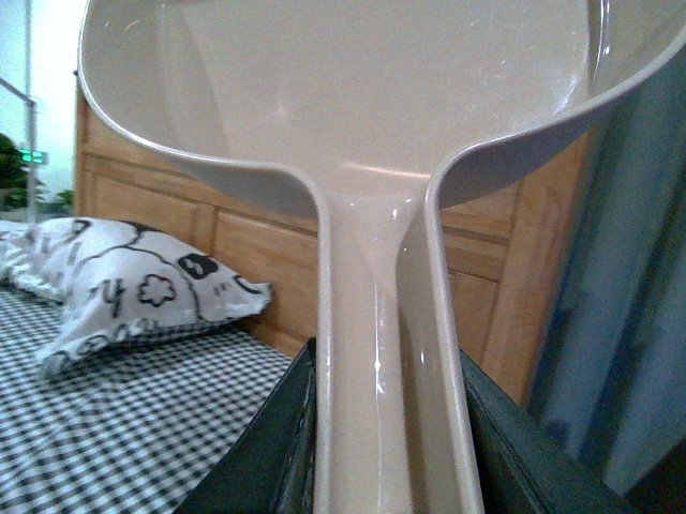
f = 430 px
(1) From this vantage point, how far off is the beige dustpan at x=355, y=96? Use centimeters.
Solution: Approximately 18.5 centimeters.
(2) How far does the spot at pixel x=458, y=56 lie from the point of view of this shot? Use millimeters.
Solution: Approximately 180 millimeters.
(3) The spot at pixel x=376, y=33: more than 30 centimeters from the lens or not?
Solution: No.
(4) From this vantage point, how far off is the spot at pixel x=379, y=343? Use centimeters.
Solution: Approximately 9.6 centimeters.
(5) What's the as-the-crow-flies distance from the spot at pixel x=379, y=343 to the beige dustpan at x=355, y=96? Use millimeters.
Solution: Approximately 127 millimeters.
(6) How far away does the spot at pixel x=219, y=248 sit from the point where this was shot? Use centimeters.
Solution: Approximately 91.3 centimeters.
